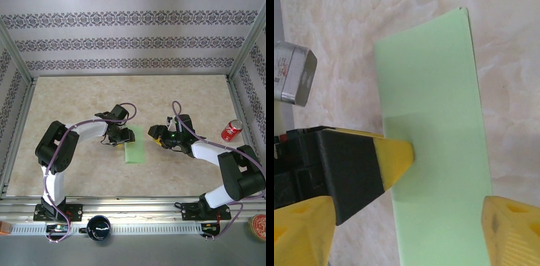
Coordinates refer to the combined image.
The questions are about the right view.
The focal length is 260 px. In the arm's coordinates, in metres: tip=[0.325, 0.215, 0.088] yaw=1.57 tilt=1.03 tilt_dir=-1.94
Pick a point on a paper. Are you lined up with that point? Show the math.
Paper: pixel (436, 116)
Where the gripper would land if it went straight down: (530, 167)
Gap right in the image ≈ -0.075 m
Gap up in the image ≈ 0.018 m
Image right, in the arm's axes = (cos(yaw), sin(yaw)) = (cos(1.57), sin(1.57)) = (0.001, 1.000)
Image up, in the arm's axes = (-sin(yaw), cos(yaw)) = (-1.000, 0.001)
Move = gap right * image right + gap up * image up = -0.075 * (0.001, 1.000) + 0.018 * (-1.000, 0.001) = (-0.018, -0.075) m
Goal = tip + move = (0.325, 0.215) + (-0.018, -0.075) = (0.307, 0.140) m
Length of the move = sqrt((-0.018)^2 + (-0.075)^2) = 0.077 m
Lined up (within 0.02 m)? 0.077 >= 0.02, so no
